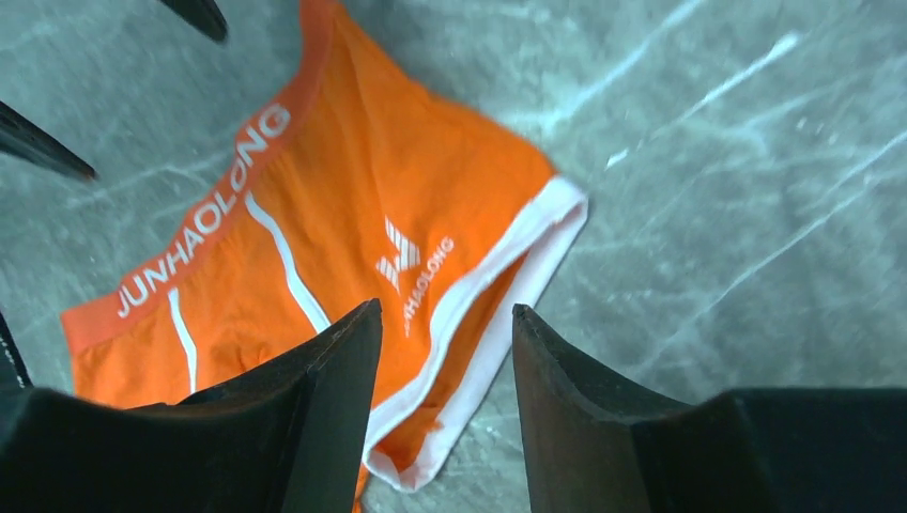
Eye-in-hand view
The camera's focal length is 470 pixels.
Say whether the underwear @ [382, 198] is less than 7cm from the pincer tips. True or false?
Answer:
false
